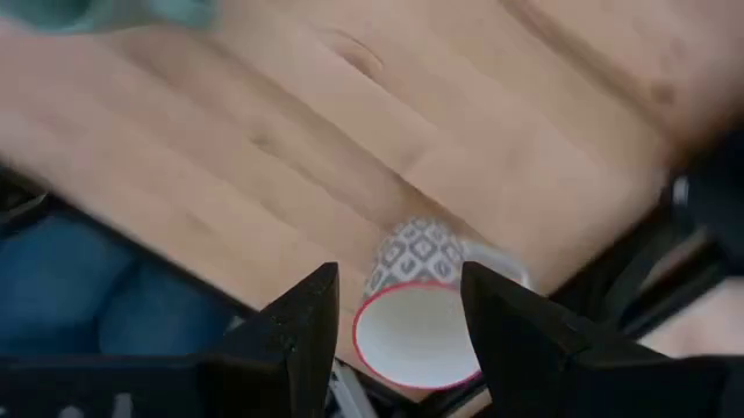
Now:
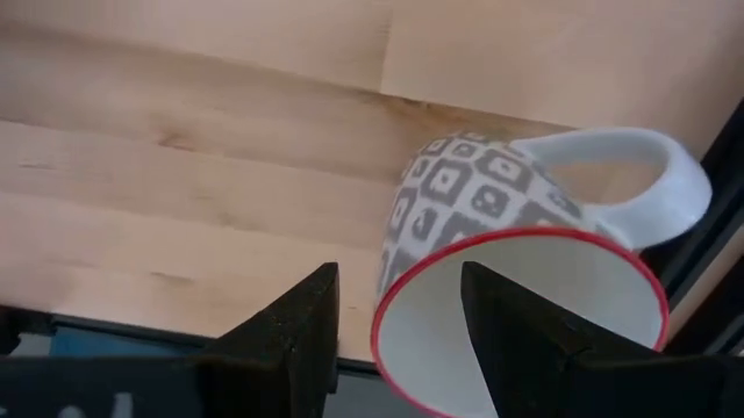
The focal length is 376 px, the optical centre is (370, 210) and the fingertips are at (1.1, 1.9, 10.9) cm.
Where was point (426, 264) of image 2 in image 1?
[405, 286]
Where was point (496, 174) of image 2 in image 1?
[448, 256]
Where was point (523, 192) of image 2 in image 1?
[458, 271]
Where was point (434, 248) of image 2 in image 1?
[411, 279]
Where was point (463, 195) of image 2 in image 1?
[430, 260]
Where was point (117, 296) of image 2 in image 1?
[147, 217]
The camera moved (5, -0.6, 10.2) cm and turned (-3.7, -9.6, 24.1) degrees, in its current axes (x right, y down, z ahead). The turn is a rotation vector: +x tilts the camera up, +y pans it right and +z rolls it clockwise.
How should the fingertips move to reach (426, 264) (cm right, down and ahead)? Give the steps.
In image 1: (405, 286)
Lens distortion: small
Corrected for the turn = (405, 286) rotated by (3.7, 9.6, -24.1) degrees = (492, 229)
Shift in x = 492 - 426 = 66 px
Pixels from centre = 492 - 370 = 122 px
Depth = (focal length * move right - pixels from centre * move ahead) / shift = (376 * 5 - 122 * 10.2) / 66 = (1880 - 1244.4) / 66 = 635.6 / 66 = 9.6 cm
Right of the camera = (x - centre x) * depth / focal length = (426 - 370) * 9.6 / 376 = 1.4 cm
Down from the camera = (y - centre y) * depth / focal length = (264 - 210) * 9.6 / 376 = 1.4 cm
From the fingertips = (right, down, depth) - fingertips = (1.4, 1.4, 9.6) - (1.1, 1.9, 10.9) = (0.3, -0.5, -1.3) cm
Would the fingertips close on that exact spot? yes
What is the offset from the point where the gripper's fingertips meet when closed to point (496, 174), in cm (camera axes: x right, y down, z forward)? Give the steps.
In image 1: (448, 256)
Lens distortion: small, but the parallax is too slight for a reliable depth
Depth by eye ≈ 11.4 cm
Right of the camera = (x - centre x) * depth / focal length = (496 - 370) * 11.4 / 376 = 3.8 cm
Down from the camera = (y - centre y) * depth / focal length = (174 - 210) * 11.4 / 376 = -1.1 cm
From the fingertips = (right, down, depth) - fingertips = (3.8, -1.1, 11.4) - (1.1, 1.9, 10.9) = (2.7, -3.0, 0.5) cm
Would the fingertips close on that exact spot? no
